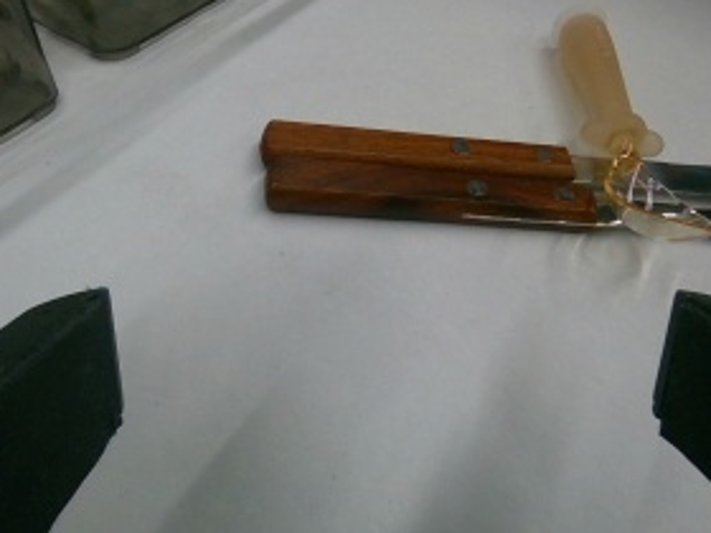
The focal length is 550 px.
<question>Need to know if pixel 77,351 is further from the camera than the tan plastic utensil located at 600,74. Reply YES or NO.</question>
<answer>NO</answer>
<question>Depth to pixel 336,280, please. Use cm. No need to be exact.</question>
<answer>15cm</answer>
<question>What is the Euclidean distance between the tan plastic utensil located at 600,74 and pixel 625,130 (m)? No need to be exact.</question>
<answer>0.03m</answer>
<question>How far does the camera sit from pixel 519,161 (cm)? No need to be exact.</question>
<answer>17cm</answer>
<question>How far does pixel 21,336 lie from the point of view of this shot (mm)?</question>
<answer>69mm</answer>
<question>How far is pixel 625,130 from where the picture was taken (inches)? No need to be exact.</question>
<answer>7in</answer>
